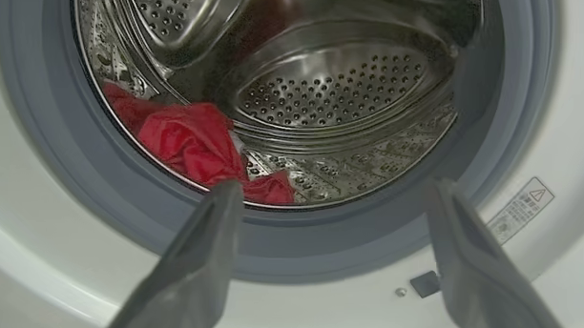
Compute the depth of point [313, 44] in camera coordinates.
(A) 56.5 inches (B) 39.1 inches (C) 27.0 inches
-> C
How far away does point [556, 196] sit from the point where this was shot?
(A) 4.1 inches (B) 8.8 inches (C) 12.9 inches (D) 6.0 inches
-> C
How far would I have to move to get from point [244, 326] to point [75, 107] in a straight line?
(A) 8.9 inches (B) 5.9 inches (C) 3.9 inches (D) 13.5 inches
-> A
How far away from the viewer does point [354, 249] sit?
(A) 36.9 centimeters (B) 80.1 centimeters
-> A
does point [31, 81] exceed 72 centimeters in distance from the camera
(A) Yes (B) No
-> B
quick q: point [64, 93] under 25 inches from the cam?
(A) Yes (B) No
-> A
